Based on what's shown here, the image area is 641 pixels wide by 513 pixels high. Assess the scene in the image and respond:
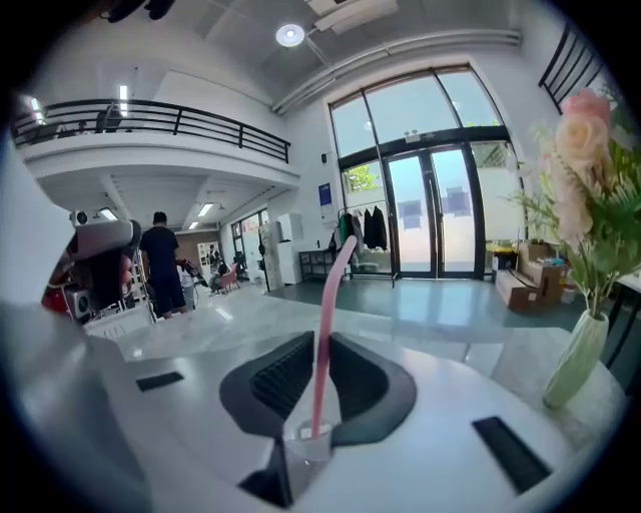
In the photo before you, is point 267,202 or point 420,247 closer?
point 420,247

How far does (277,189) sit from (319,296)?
298.6cm

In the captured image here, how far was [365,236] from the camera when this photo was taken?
277.0cm

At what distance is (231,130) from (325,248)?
329.0 centimetres

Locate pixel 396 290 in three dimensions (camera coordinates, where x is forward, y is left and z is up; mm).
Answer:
(2385, -1243, -571)

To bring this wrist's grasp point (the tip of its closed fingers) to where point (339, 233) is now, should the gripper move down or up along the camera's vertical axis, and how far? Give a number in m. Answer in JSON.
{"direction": "up", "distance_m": 0.483}

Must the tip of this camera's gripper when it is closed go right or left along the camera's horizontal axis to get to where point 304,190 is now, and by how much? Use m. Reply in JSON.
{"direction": "left", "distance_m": 0.413}

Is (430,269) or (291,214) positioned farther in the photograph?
(291,214)

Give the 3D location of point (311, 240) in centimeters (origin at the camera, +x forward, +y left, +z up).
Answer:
(350.4, 25.3, 36.1)

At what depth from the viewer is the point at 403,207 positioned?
2.608m

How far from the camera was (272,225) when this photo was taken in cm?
371.7

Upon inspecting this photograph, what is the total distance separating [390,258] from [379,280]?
505 millimetres

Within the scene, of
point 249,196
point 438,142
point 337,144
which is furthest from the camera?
point 249,196

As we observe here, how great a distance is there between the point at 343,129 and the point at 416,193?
7.244 ft

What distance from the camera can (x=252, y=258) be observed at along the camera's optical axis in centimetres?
528.9

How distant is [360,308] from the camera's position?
2.039 metres

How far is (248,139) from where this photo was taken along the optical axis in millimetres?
2583

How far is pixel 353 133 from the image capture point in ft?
9.091

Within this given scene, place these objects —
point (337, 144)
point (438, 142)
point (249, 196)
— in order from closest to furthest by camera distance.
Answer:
point (438, 142) → point (337, 144) → point (249, 196)

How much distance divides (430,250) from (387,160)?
1.925m

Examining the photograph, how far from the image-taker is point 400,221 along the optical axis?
8.818 feet

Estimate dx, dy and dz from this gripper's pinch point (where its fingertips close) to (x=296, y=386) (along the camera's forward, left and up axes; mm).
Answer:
(3, 16, -63)

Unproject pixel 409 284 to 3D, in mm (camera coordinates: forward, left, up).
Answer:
(2506, -1568, -503)

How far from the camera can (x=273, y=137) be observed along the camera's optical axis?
2957 millimetres

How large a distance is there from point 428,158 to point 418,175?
386mm

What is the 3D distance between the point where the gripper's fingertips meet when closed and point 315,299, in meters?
2.536

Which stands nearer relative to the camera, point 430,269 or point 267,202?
point 430,269
